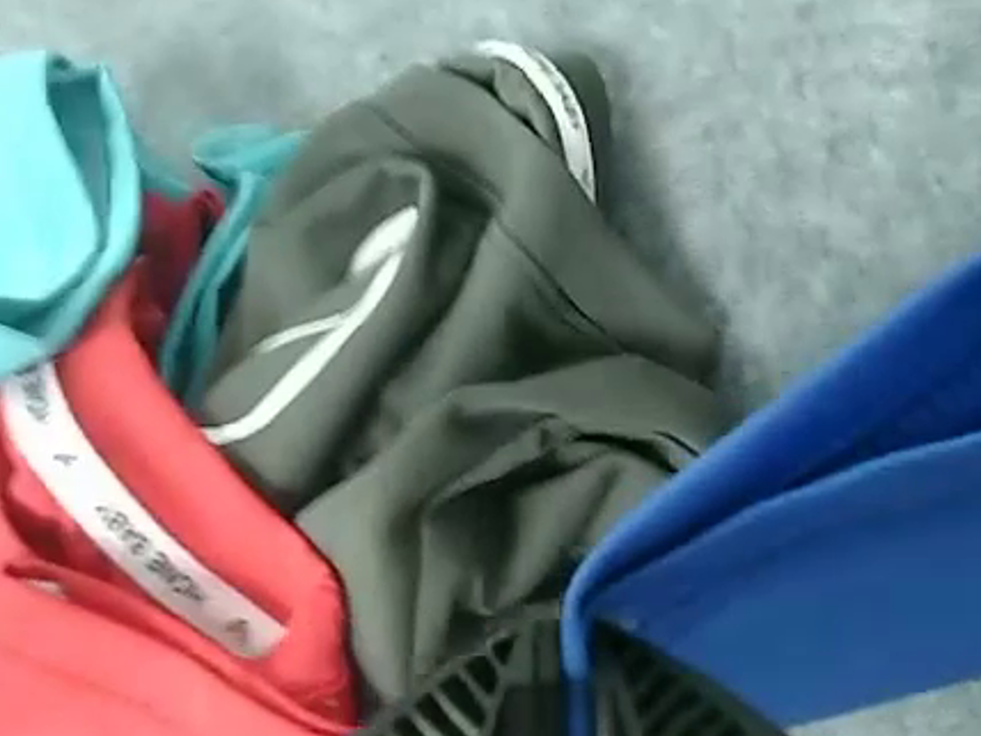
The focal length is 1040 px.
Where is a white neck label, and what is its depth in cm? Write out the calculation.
Pixel: (44, 432)
Edges: (6, 380), (251, 656)
Size in the image = √((251 - 6)² + (656 - 380)²) = 369 px
Physical size ≈ 6.5 cm
Distance from the camera = focal length · physical size / size in the image = 1040 · 6.5 / 369 = 18.3 cm
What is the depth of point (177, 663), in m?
0.166
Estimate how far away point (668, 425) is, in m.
0.189
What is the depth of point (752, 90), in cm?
22.7
